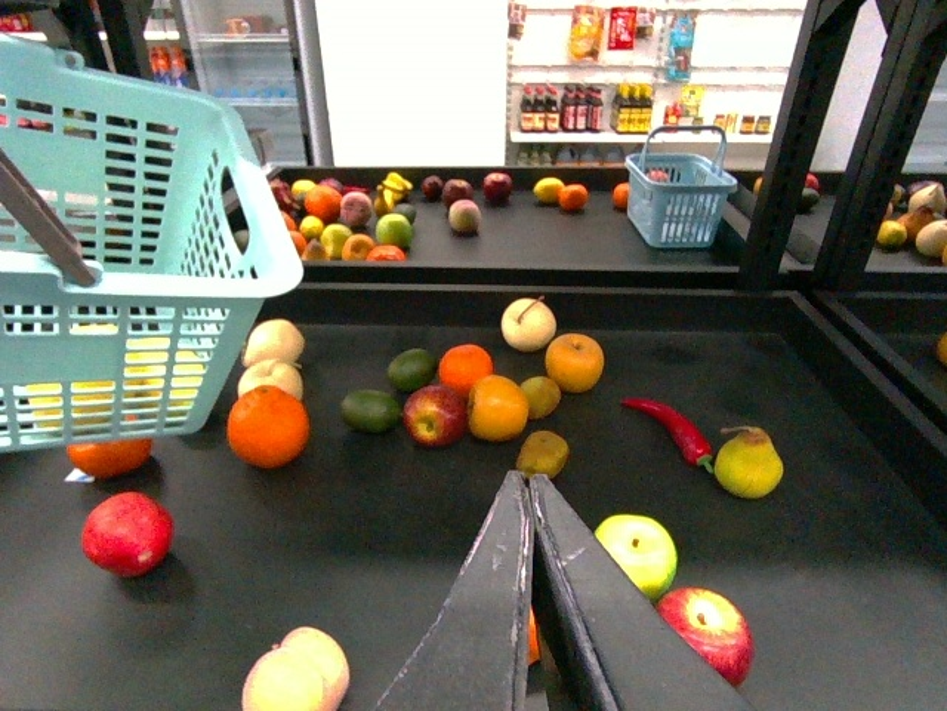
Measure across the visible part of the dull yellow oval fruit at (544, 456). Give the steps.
Actual size ≈ 5.5 cm
Edges: (523, 446), (564, 466)
Size in pixels = √((564 − 523)² + (466 − 446)²) = 46 px
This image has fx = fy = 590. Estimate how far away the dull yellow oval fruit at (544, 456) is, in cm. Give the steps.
Depth = focal length × actual size ÷ size in pixels = 590 × 5.5 ÷ 46 = 70.5 cm
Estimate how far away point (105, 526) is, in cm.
56.6
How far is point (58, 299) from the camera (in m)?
0.317
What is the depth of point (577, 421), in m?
0.834
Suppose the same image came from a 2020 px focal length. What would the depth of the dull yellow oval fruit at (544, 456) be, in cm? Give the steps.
Depth = focal length × actual size ÷ size in pixels = 2020 × 5.5 ÷ 46 = 241.5 cm
